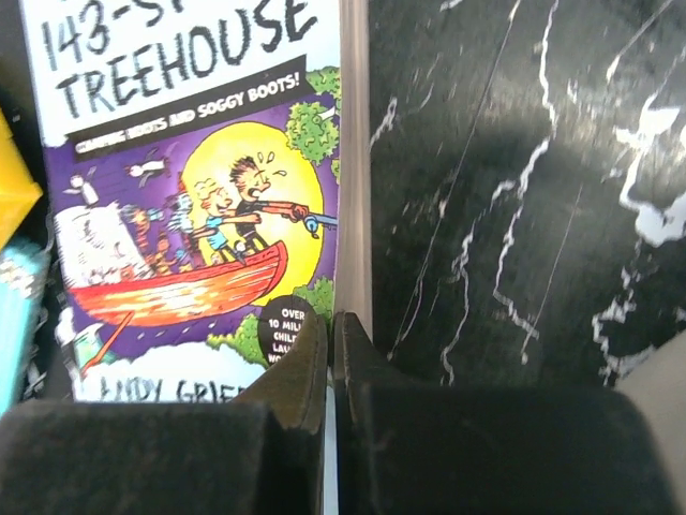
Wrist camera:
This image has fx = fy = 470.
- Is the point at x=435, y=106 nearer to the point the photo was taken from than the point at x=91, y=264? Yes or no?
- yes
- I need to know if the point at x=92, y=379 is closer than 120 mm to the camera. Yes or no?
- no
- Is the distance from the camera to the point at x=243, y=209 greater than the distance to the point at x=674, y=236? Yes or no?
- yes
